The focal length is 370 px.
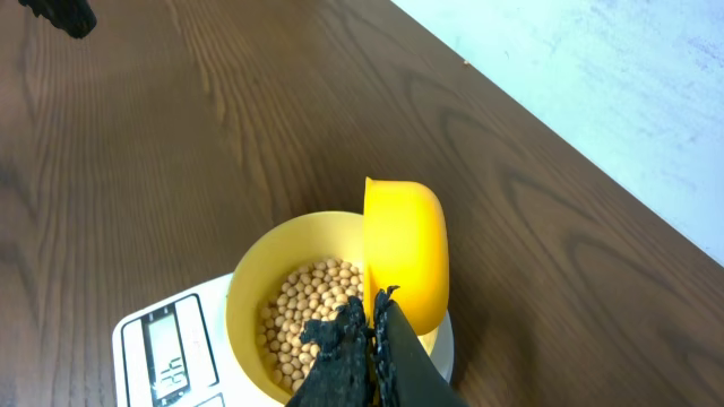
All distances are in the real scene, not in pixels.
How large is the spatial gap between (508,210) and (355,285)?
0.625ft

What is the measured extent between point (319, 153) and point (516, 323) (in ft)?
0.806

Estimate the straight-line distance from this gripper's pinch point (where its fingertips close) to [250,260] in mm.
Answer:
141

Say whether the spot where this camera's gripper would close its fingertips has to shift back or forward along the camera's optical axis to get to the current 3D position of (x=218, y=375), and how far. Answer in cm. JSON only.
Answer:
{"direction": "forward", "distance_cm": 13.9}

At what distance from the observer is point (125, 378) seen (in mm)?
235

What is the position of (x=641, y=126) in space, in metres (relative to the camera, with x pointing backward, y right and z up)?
(-0.353, 0.275, 0.073)

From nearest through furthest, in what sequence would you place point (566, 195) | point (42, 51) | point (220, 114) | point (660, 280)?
point (660, 280)
point (566, 195)
point (220, 114)
point (42, 51)

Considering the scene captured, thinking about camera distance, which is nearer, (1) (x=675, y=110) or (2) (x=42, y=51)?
(1) (x=675, y=110)

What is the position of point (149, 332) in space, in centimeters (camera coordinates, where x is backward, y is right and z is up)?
(-25.1, -14.4, -9.1)

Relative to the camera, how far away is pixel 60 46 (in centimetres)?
48.8

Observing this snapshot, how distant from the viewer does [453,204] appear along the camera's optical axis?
36.0 cm

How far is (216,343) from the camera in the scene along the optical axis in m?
0.245

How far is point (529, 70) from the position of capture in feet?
1.447

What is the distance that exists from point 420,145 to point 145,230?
0.285 metres

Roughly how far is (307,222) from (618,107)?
33.9 centimetres

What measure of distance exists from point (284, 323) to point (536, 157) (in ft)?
1.084

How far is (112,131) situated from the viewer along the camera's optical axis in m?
0.394

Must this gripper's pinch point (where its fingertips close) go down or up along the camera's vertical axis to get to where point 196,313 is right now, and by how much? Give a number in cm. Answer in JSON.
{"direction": "down", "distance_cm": 4.4}

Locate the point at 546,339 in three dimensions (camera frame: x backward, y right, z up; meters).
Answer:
(-0.282, 0.146, -0.107)

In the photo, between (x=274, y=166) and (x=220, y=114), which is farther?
(x=220, y=114)

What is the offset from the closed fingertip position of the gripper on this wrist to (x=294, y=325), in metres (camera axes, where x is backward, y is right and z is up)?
(-0.129, -0.039, -0.041)

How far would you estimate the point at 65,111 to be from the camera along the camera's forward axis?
1.347 ft

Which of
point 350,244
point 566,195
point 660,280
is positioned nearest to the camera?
point 350,244

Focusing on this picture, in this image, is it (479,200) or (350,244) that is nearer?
(350,244)

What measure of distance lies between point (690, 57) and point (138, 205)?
1.633 feet

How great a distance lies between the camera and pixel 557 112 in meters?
0.428

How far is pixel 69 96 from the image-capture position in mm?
426
